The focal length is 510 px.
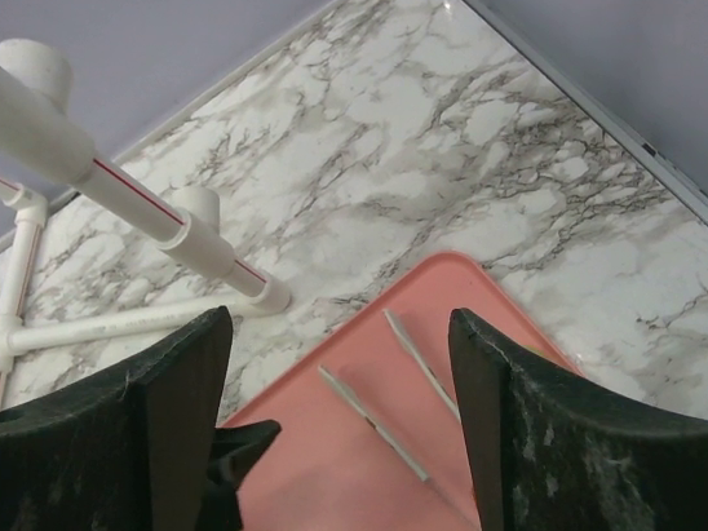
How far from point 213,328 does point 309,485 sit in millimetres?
337

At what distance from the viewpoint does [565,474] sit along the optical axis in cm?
6.7

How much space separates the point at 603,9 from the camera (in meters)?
0.420

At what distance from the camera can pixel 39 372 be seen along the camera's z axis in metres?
0.589

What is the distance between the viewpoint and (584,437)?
0.202ft

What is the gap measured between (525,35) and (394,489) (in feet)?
1.535

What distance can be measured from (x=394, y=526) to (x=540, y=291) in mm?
222

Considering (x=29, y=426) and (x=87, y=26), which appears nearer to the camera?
(x=29, y=426)

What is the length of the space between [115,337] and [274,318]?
200 mm

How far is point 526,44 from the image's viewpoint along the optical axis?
52.5 cm

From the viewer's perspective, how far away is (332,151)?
0.553m

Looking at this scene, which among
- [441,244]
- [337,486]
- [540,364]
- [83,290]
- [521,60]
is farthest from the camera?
[83,290]

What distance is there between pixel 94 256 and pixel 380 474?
44.2 cm

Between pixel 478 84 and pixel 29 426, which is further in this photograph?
pixel 478 84

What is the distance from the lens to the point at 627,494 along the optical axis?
0.177 feet

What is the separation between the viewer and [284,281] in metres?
0.516

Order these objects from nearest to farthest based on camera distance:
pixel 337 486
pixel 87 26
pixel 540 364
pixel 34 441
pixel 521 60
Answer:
pixel 34 441, pixel 540 364, pixel 337 486, pixel 521 60, pixel 87 26

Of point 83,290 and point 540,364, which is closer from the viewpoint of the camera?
point 540,364

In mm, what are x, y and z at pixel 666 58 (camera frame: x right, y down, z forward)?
(245, -162, 388)

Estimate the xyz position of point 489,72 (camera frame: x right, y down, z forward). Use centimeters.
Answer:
(14.0, -20.0, 51.9)

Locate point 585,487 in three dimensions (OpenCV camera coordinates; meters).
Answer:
(0.028, 0.027, 0.061)

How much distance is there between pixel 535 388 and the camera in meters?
0.087

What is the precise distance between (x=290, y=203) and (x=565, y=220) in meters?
0.278
